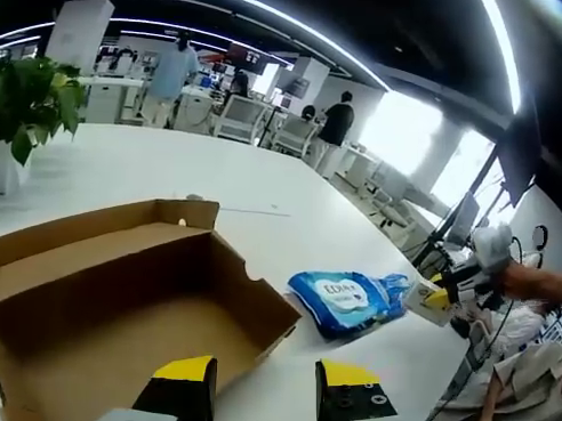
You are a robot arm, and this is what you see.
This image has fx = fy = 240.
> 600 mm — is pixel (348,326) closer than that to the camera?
yep
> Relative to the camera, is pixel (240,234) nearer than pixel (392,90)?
yep
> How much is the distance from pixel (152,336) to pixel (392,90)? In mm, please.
about 5516 mm
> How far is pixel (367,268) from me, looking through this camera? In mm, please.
about 579 mm
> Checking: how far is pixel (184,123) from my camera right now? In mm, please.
about 2661 mm
